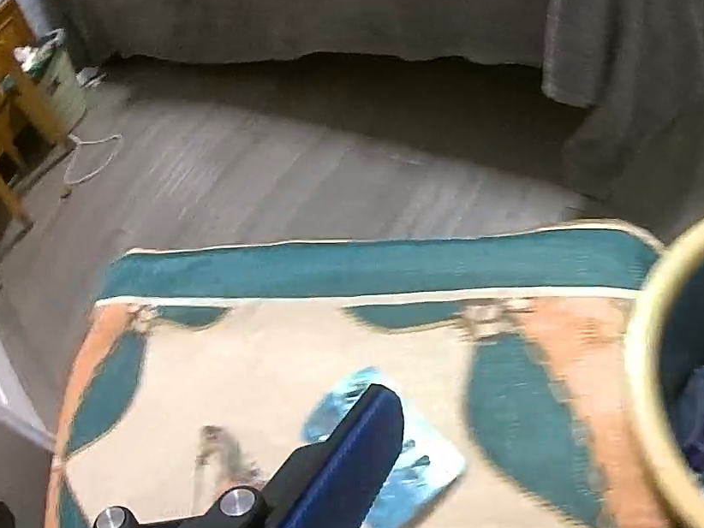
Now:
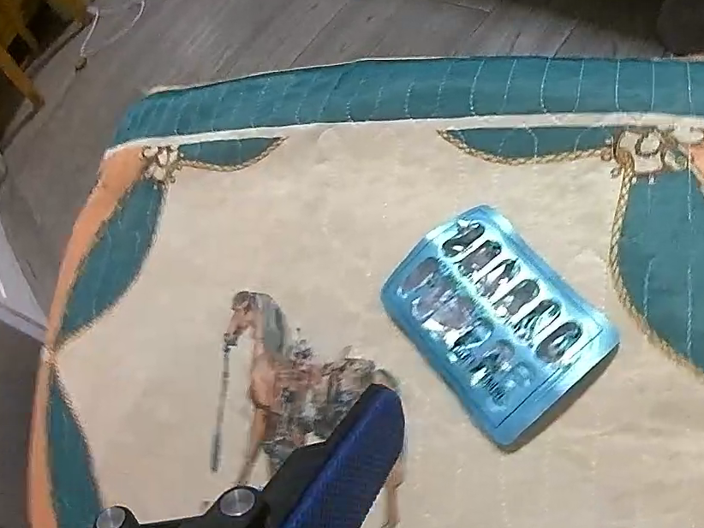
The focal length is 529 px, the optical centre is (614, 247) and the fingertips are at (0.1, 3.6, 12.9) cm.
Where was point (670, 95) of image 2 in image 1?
[509, 270]
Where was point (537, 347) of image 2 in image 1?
[406, 472]
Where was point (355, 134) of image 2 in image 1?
[281, 308]
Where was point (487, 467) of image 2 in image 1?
out of view
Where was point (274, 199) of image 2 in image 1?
[225, 358]
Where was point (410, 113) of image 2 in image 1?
[320, 292]
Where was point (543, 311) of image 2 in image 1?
[411, 446]
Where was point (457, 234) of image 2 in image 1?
[351, 389]
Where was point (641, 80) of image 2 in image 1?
[488, 258]
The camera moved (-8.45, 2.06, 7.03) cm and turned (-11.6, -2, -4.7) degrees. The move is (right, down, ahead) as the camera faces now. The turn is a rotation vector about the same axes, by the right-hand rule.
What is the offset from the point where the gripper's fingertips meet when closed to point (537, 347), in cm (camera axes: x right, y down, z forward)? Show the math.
Match in image 1: (406, 472)
Lens distortion: too large to triangulate
Depth ≈ 21.4 cm
Right of the camera ≈ -3.2 cm
Down from the camera ≈ 4.2 cm
Offset = (right, down, depth) - fingertips = (-3.2, 4.2, 21.4) - (0.1, 3.6, 12.9) = (-3.3, 0.6, 8.5) cm
Is that point where the fingertips would close? no
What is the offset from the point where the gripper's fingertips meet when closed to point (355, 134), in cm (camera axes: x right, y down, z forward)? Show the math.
Match in image 1: (281, 308)
Lens distortion: too large to triangulate
Depth ≈ 26.1 cm
Right of the camera ≈ -14.2 cm
Down from the camera ≈ -6.2 cm
Offset = (right, down, depth) - fingertips = (-14.2, -6.2, 26.1) - (0.1, 3.6, 12.9) = (-14.3, -9.8, 13.2) cm
Is that point where the fingertips would close? no
